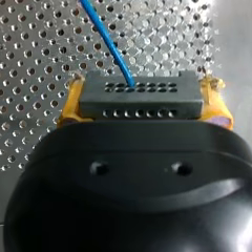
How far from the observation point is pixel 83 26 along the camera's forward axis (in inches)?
14.35

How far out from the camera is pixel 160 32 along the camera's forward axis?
370mm

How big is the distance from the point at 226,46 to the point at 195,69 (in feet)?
0.148

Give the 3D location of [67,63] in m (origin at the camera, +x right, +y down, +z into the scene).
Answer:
(-0.068, -0.073, 0.370)

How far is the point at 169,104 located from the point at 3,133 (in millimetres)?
305

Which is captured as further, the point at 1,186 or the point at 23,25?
the point at 1,186

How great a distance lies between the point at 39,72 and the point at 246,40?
249mm

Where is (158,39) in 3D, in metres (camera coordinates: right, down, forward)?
(0.038, -0.102, 0.372)

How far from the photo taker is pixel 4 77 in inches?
14.47

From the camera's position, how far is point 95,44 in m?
0.371

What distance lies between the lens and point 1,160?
380 mm

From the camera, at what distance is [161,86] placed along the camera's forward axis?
12.7 centimetres

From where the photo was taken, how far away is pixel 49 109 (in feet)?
1.232

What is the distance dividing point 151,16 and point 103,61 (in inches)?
3.02

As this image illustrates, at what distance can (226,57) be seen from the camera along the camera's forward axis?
14.97 inches
